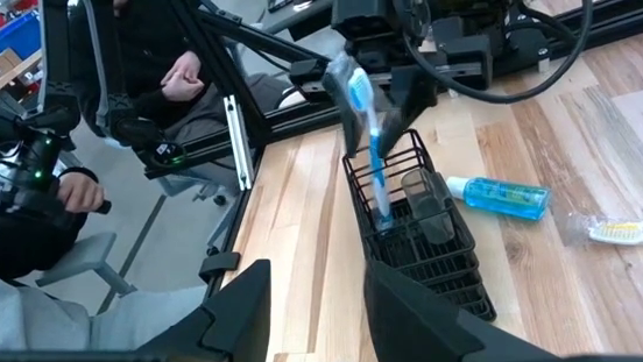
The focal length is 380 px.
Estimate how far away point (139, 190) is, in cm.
274.6
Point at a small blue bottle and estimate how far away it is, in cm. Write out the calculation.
Pixel: (500, 197)
Opposite edges: (494, 211), (499, 181)
Size in pixels = √((499 − 494)² + (211 − 181)²) = 30 px
Actual size ≈ 3.0 cm
Distance = focal length × actual size / size in pixels = 380 × 3.0 / 30 = 38.0 cm
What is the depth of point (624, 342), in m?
0.258
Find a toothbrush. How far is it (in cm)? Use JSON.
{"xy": [616, 233], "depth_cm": 29.6}
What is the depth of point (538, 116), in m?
0.428
